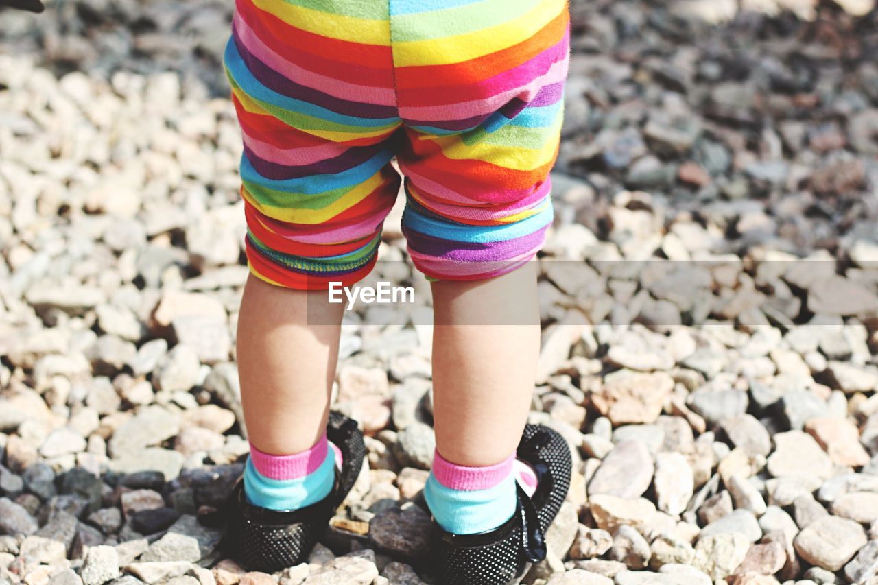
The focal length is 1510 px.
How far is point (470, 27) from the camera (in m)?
0.80
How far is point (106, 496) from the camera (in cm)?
107.7
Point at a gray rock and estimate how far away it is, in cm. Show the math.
Location: (346, 570)
Edge pixels: (304, 579), (374, 564)
Span in pixels = sqrt((374 - 304)^2 + (579 - 564)^2) = 72 px
Real span: about 4.6 cm
Distance from the camera = focal length * real span / span in pixels = 1510 * 4.6 / 72 = 96.5 cm
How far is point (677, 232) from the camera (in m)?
1.42
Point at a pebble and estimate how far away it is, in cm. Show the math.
Location: (633, 396)
Edge pixels: (595, 405), (673, 387)
Span in pixels = sqrt((673 - 595)^2 + (405 - 387)^2) = 80 px
Real span: about 6.1 cm
Distance from the camera = focal length * real span / span in pixels = 1510 * 6.1 / 80 = 115.1 cm
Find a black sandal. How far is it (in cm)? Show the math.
Location: (291, 526)
Edge pixels: (236, 559), (363, 444)
Span in pixels = sqrt((363 - 236)^2 + (559 - 444)^2) = 171 px
Real span: about 11.2 cm
Distance from the camera = focal length * real span / span in pixels = 1510 * 11.2 / 171 = 98.9 cm
